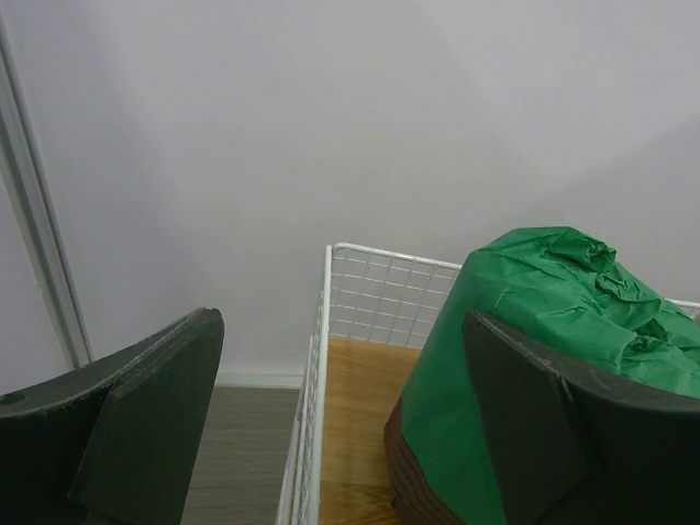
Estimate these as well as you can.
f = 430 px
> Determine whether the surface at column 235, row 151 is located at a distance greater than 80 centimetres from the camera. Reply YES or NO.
NO
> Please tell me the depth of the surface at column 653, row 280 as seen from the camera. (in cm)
~71.3 centimetres
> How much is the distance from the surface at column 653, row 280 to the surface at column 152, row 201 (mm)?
~782 millimetres
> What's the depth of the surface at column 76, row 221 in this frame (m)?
~0.537 metres
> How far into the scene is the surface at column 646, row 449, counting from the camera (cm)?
~5.9 centimetres
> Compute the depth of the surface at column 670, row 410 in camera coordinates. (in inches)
~2.2 inches
